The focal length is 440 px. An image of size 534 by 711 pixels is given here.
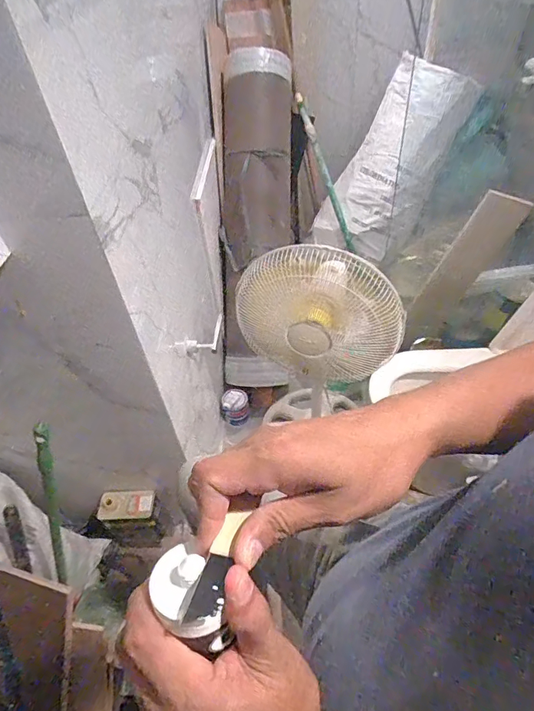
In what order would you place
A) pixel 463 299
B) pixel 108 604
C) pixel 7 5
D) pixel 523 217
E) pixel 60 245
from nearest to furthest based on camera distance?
pixel 7 5, pixel 60 245, pixel 108 604, pixel 523 217, pixel 463 299

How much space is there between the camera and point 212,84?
167.9 centimetres

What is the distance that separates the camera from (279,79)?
172.5cm

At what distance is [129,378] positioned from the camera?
986 mm

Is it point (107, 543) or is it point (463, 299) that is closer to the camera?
point (107, 543)

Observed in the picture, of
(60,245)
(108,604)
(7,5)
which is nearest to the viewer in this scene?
(7,5)

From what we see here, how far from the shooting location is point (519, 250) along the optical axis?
157.2cm

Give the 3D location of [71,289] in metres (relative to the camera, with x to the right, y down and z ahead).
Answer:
(-0.356, -0.121, 0.797)

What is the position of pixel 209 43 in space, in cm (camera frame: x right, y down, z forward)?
(-21.7, -118.3, 167.0)

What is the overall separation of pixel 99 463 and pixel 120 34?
1.316 metres

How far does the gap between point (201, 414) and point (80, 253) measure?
0.807 meters

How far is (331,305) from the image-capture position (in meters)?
1.198

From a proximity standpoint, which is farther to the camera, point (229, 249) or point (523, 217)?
point (229, 249)

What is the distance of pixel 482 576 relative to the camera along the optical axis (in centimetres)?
25.5

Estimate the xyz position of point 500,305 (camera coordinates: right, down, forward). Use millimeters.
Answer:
(908, -196, 1729)

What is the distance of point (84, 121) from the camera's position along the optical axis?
2.196 feet

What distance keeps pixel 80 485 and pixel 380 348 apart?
3.253 feet

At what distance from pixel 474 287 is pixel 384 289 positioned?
832mm

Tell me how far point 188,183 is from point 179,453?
85.3 centimetres

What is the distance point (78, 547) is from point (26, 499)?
0.282 meters

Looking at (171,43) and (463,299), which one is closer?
(171,43)

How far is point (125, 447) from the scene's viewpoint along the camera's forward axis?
1271 millimetres

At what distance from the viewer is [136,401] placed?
1041mm
